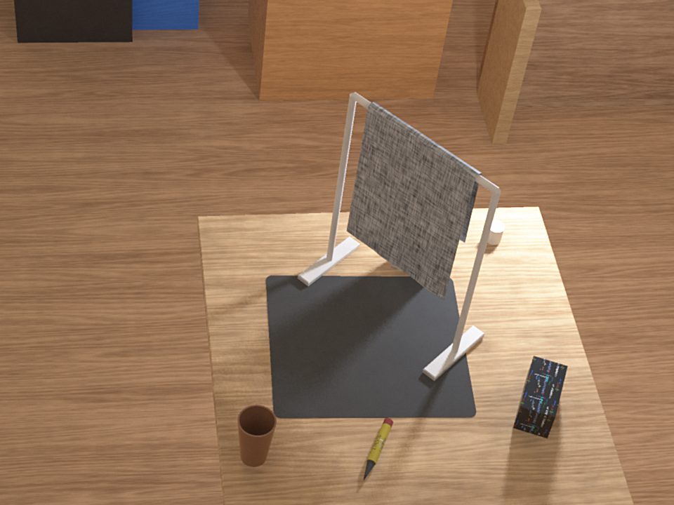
### How far away from the viewer does the box at [540, 397] sit?
2.61 m

### Of the two, the cup at [255, 433] and the spot at [634, 205], which one is farther back?
The spot at [634, 205]

### Find the distance between the box at [540, 397] and the spot at [495, 271].
0.39 m

### Tell me how far into the scene the cylinder at [496, 233] sits, measured from the camera.
2.93 m

### How far into the scene is the marker at [378, 445], counting from the camera?
2.56 m

### Range to the spot at [540, 386]?
2.62 m

### Could you estimate how far the spot at [583, 20] is from the camera?
4.37 m

### In this photo, does the spot at [495, 271] lie less than 4.8 m from the point the shot was taken from? Reply YES or NO.
YES

